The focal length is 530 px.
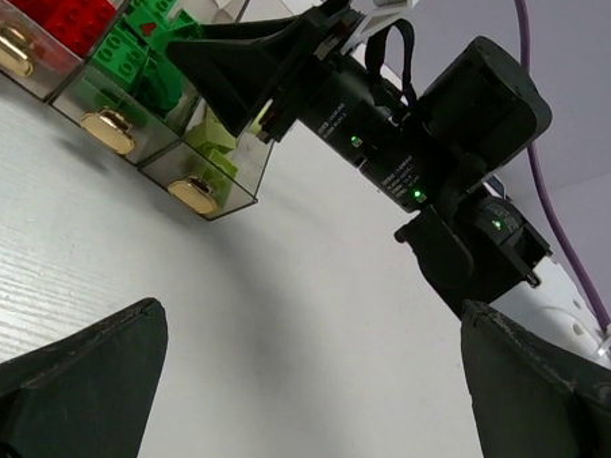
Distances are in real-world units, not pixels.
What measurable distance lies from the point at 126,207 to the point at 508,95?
291 mm

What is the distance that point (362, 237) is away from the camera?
2.097ft

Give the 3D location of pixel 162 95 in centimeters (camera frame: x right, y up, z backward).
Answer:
(-11.3, 10.6, -43.2)

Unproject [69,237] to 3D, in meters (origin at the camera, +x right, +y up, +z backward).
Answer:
(-0.168, -0.006, -0.386)

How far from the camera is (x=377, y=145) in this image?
353 mm

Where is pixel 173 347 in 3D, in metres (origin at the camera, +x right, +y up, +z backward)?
(-0.104, -0.094, -0.421)

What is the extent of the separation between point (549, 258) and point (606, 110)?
0.587 meters

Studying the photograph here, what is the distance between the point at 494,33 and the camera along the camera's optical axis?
714mm

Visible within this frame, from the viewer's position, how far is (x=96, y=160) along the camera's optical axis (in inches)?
16.40

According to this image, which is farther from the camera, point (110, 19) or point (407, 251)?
point (407, 251)

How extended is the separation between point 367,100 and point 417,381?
0.417 metres

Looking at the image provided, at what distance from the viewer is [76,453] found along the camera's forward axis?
99mm

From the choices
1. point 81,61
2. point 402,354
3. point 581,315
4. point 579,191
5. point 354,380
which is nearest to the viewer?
point 581,315

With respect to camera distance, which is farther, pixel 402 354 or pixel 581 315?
pixel 402 354

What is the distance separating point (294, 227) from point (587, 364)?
469 mm

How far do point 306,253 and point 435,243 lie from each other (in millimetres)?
240

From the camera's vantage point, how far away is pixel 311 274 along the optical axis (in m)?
0.557

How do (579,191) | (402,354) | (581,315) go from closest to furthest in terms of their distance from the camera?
1. (581,315)
2. (402,354)
3. (579,191)

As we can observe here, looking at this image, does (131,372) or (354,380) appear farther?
(354,380)

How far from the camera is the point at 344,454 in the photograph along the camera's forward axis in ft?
1.716

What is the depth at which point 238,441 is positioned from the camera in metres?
0.440

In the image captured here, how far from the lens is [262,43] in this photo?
1.083 ft

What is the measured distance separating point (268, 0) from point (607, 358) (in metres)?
0.438
